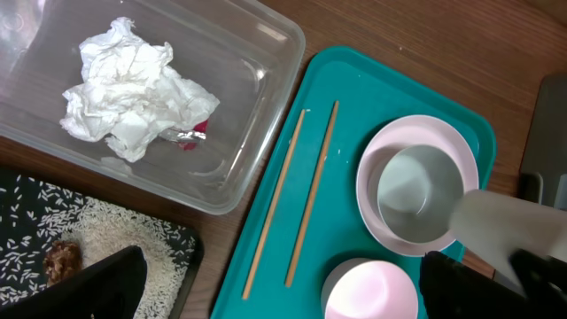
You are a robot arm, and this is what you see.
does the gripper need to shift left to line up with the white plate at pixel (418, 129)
No
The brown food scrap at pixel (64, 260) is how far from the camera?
28.8 cm
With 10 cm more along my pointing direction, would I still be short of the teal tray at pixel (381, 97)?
Yes
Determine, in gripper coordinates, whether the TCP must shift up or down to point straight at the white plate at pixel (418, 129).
Down
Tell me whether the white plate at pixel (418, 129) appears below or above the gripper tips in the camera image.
Above
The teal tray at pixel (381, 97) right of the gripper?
Yes
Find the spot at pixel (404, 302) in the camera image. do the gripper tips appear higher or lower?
Higher
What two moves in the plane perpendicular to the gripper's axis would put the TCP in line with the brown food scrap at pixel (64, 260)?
Left 22.2 cm and down 14.5 cm
